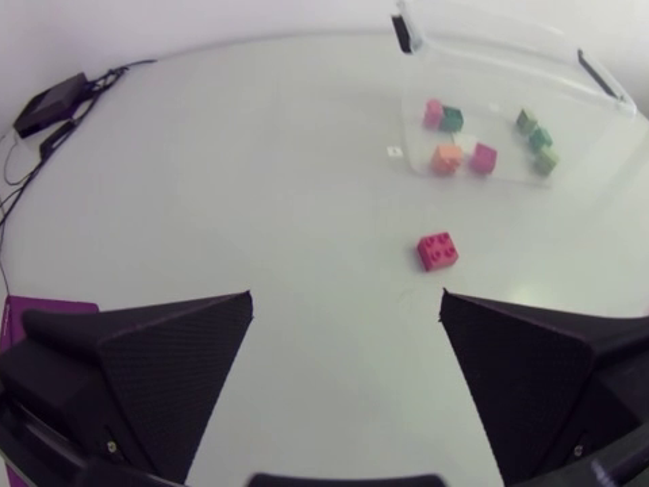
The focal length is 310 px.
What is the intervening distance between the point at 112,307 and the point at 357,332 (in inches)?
10.70

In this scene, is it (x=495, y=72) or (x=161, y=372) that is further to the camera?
(x=495, y=72)

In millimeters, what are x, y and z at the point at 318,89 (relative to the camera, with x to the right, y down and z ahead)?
(-13, -244, 447)

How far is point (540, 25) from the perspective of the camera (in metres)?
0.263

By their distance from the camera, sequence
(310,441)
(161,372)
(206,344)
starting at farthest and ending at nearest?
(310,441), (206,344), (161,372)

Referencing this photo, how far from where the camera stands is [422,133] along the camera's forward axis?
29.7 cm

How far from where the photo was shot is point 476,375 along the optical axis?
8.6 centimetres

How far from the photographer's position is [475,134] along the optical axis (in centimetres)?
28.6

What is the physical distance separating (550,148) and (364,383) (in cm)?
33.0

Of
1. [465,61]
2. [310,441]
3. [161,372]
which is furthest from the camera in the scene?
[310,441]

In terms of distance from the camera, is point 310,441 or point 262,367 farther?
point 262,367

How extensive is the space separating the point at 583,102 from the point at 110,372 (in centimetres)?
36.5

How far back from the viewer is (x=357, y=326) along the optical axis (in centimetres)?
27.6

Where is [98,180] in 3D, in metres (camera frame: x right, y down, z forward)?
(-0.356, -0.089, 0.376)

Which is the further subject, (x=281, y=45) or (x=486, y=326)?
(x=281, y=45)

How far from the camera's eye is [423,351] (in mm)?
261

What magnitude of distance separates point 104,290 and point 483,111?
0.459 meters

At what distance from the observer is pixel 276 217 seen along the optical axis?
1.098 feet

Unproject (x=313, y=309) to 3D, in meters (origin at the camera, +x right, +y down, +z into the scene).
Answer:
(-0.011, 0.062, 0.285)

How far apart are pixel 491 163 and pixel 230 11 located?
0.583 m

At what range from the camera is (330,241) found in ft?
1.047

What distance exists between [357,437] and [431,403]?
7.2 cm

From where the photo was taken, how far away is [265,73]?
0.477 m
